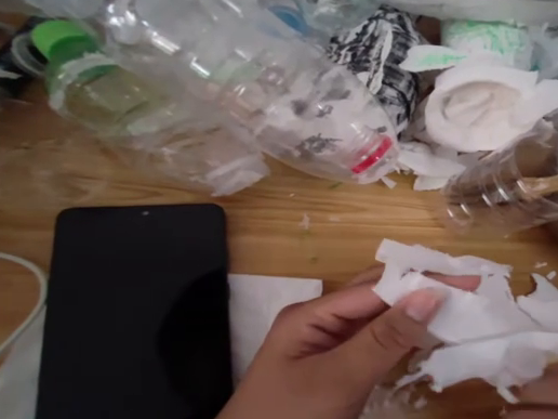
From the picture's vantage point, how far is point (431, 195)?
237 mm

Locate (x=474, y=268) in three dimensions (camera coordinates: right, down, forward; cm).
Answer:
(10.4, 4.3, 16.4)

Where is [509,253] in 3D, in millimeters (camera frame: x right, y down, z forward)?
(173, 45, 223)

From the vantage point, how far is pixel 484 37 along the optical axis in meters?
0.189

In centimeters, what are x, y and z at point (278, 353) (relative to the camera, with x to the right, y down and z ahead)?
(0.1, 8.0, 15.0)

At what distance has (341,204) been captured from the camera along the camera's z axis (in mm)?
235

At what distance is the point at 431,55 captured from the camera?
192mm

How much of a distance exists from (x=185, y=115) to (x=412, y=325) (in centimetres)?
16.1

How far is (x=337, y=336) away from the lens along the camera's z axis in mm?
153

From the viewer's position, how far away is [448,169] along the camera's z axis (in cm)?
22.4

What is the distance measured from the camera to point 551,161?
0.179 meters

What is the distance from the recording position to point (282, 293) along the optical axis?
210mm

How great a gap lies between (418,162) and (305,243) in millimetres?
106

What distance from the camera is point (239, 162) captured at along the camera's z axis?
0.202 meters
